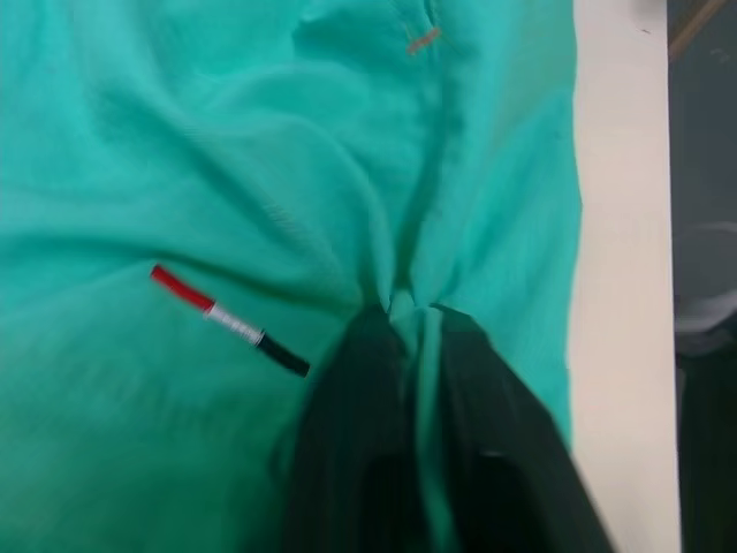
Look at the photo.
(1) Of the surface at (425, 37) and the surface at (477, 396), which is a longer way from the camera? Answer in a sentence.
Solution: Between the surface at (425, 37) and the surface at (477, 396), the object deeper in the scene is the surface at (425, 37).
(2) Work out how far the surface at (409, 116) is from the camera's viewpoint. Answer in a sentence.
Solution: The surface at (409, 116) sits 10.8 cm from the camera.
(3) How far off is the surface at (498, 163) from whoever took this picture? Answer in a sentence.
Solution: Measured from the camera, the surface at (498, 163) is 10.4 cm away.
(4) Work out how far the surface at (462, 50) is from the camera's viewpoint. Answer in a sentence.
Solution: The camera is separated from the surface at (462, 50) by 10.8 cm.
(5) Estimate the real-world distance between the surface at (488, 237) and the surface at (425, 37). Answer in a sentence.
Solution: In the real scene, the surface at (488, 237) and the surface at (425, 37) are separated by 5.2 cm, point to point.
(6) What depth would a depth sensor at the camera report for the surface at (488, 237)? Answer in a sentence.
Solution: The depth of the surface at (488, 237) is 10.0 cm.
